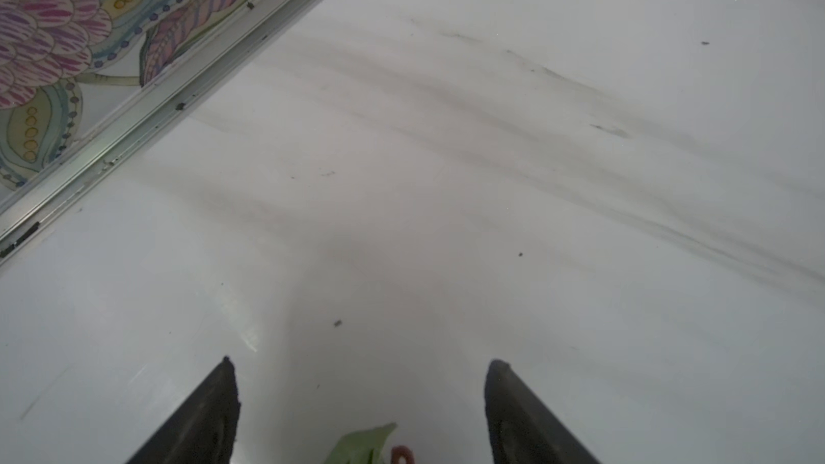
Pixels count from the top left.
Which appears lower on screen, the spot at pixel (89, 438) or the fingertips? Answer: The spot at pixel (89, 438)
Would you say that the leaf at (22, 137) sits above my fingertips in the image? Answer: Yes
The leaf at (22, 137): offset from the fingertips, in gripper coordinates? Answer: Left by 161 mm, up by 35 mm, forward by 93 mm
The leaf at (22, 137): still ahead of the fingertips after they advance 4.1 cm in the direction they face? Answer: Yes
